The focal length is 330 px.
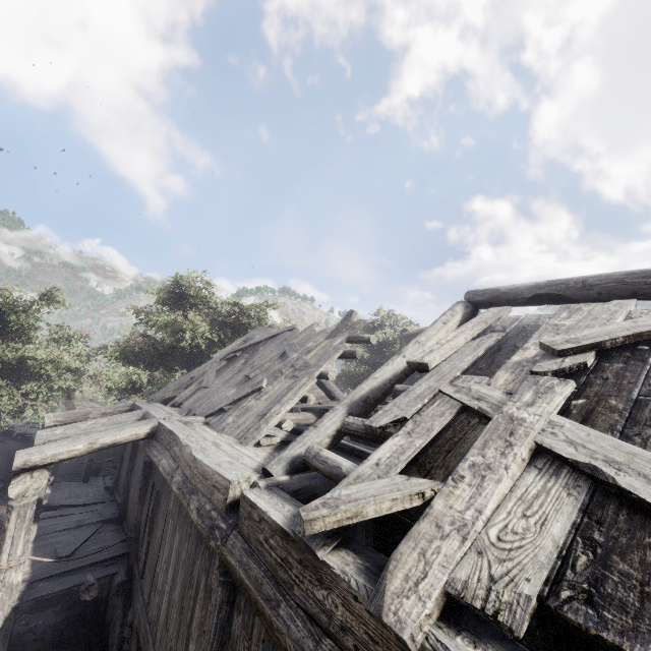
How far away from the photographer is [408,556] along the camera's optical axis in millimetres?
2023

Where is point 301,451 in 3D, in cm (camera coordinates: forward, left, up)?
(425, 31, -164)

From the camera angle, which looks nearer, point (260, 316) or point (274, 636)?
point (274, 636)

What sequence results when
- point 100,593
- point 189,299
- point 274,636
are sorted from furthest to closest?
point 189,299
point 100,593
point 274,636

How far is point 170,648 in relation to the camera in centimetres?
445

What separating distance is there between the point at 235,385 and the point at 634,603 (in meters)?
8.73

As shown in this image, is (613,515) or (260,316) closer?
(613,515)

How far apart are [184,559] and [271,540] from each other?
9.13 ft

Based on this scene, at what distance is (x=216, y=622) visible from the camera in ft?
11.0

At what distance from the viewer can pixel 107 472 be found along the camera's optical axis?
70.6 feet

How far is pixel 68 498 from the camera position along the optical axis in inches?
409

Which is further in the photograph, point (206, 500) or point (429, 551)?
point (206, 500)

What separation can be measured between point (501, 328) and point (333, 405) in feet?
21.4

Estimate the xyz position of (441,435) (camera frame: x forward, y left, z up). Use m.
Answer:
(3.02, -1.08, -1.02)

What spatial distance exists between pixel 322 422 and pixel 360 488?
208 centimetres

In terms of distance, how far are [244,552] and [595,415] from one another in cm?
339

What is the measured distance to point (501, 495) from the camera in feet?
7.16

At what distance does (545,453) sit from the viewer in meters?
2.42

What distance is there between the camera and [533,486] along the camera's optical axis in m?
2.18

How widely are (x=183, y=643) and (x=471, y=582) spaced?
173 inches

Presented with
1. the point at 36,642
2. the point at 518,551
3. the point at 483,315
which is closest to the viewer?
the point at 518,551

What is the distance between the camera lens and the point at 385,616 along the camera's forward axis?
1.76 meters

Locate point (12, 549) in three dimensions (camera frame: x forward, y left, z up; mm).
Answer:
(5883, 5653, -4054)
